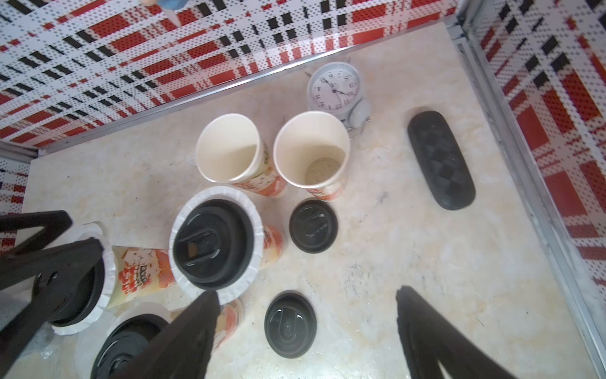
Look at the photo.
What's the sideways direction that gets the gripper clear of the black round plastic lid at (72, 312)? Right.
Direction in the image for moving the black round plastic lid to the small white clock? Answer up or down. Up.
depth check: moving the black round plastic lid to the small white clock, does it go closer to the camera or farther from it? Farther.
Quick one: in the image, is the black round plastic lid right of the small white clock or left of it? Left.
